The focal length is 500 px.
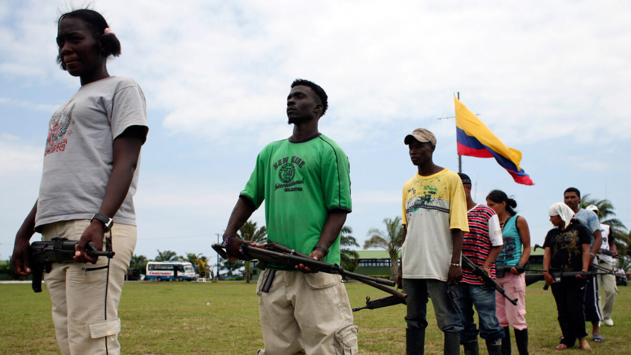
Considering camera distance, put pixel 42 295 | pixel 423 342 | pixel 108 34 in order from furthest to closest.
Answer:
pixel 42 295 > pixel 423 342 > pixel 108 34

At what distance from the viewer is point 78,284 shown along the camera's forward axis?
242 centimetres

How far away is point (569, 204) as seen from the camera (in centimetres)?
780

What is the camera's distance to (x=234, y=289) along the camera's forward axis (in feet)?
95.3

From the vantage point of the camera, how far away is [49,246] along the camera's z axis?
2516 mm

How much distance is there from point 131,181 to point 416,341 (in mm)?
2817

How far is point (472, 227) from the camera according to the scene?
5.23 meters

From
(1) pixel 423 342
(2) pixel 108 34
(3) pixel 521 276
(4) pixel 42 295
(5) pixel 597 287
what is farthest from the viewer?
(4) pixel 42 295

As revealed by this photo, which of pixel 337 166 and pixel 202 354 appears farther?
pixel 202 354

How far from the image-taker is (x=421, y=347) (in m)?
4.29

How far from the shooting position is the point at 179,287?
3195 centimetres

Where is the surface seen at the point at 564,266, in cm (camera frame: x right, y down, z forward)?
(343, 123, 688)

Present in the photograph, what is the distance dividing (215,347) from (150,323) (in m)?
3.42

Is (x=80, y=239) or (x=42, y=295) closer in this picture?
(x=80, y=239)

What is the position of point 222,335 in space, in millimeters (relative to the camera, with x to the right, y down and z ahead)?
(-1407, 2400, 7559)

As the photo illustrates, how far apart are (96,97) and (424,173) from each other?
2937 millimetres

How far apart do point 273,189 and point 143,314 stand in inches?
362

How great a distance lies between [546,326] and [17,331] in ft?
29.4

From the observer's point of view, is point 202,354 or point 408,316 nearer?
point 408,316

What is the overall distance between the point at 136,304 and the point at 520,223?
12.2 metres

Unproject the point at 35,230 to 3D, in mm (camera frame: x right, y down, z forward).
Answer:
(-1540, 289, 2742)

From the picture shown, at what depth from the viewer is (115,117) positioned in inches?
106

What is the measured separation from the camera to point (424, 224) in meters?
4.42
